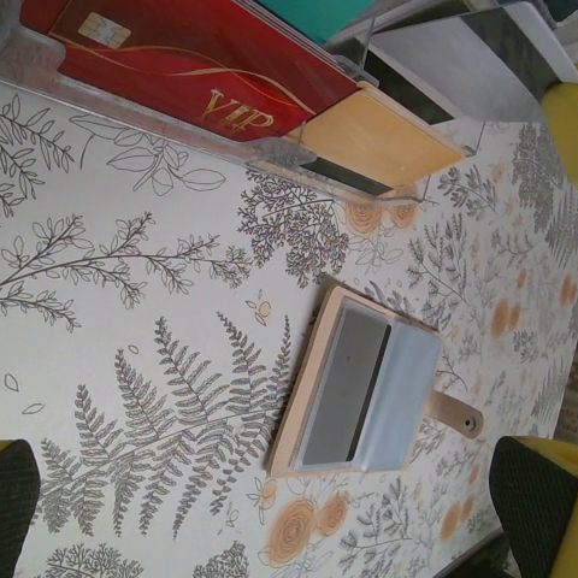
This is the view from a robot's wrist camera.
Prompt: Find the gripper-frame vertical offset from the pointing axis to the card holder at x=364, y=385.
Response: Down 9.7 centimeters

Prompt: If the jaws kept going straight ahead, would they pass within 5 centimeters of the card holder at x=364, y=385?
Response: No

